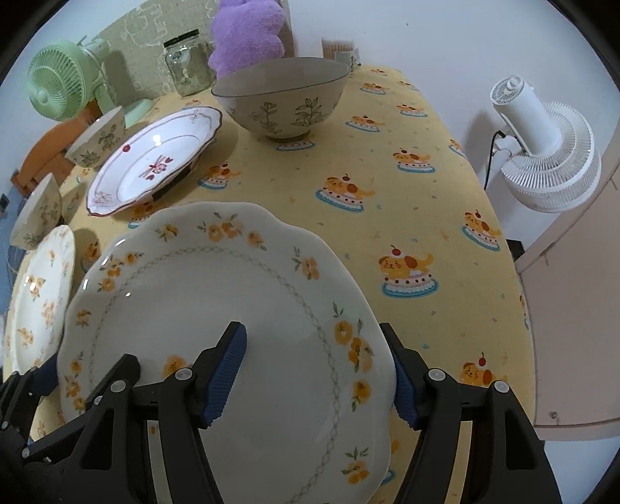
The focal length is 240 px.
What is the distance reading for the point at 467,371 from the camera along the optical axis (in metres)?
0.108

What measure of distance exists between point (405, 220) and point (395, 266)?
0.040m

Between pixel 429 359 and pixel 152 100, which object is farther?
pixel 152 100

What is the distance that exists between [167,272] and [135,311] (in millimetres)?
38

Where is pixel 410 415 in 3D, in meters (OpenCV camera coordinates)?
(0.034, 0.050, 0.063)

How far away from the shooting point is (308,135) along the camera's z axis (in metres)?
0.216

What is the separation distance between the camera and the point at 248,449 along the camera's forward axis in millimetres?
93

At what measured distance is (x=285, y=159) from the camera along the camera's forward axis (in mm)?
199

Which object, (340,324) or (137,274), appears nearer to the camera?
(340,324)

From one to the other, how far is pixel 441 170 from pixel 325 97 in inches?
4.81

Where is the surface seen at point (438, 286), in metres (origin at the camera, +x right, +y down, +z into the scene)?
(0.082, 0.013, 0.134)

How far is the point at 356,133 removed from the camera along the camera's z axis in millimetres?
214

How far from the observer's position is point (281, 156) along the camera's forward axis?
0.662 ft

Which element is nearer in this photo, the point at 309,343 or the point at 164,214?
the point at 309,343

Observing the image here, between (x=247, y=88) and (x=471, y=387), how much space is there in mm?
294

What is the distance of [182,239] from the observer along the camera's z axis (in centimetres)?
13.7

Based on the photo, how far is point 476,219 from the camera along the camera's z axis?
157 millimetres
